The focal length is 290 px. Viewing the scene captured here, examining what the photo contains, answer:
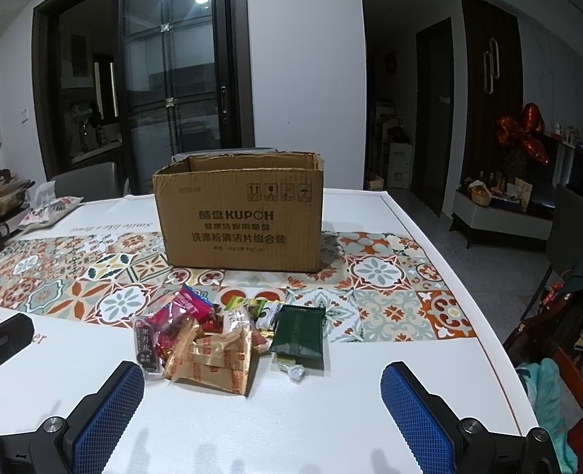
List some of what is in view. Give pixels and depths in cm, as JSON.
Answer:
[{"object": "flat dark green packet", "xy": [299, 336], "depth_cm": 28.2}, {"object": "open cardboard box", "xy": [242, 217], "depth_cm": 38.2}, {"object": "small twisted sweet", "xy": [296, 372], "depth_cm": 25.2}]

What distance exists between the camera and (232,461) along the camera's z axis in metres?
0.172

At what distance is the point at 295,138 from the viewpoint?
1494 mm

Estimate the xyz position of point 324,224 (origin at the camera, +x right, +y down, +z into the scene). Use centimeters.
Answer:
(6.7, -2.6, 58.5)

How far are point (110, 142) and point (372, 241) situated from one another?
11.555 feet

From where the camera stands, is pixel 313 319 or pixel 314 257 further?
pixel 314 257

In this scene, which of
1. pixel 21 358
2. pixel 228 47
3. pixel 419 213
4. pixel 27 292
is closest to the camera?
pixel 21 358

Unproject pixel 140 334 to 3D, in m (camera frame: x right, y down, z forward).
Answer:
(-0.164, 0.103, 0.272)

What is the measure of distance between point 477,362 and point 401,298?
0.454ft

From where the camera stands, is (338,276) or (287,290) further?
(338,276)

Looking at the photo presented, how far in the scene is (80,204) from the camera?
0.834 m

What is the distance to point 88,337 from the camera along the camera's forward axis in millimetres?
282

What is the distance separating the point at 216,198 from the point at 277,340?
0.201 metres

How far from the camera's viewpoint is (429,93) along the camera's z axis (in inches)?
109.67

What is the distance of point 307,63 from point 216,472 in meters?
1.592

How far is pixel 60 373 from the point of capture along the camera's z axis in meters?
0.224

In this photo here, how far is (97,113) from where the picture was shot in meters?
2.714

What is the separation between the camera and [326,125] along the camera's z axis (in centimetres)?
146.1
